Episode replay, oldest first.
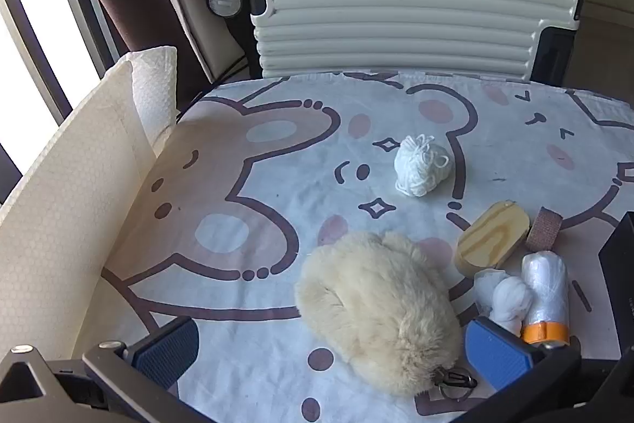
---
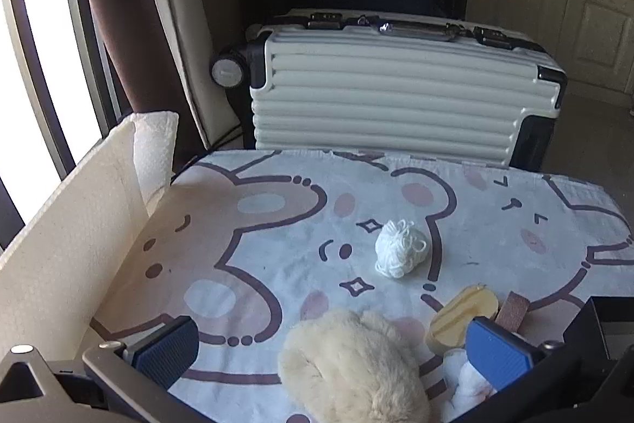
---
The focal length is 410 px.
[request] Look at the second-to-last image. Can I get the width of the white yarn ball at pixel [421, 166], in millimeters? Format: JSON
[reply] {"value_mm": 65}
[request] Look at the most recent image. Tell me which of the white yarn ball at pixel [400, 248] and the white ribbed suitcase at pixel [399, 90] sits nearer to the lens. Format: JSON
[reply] {"value": "white yarn ball"}
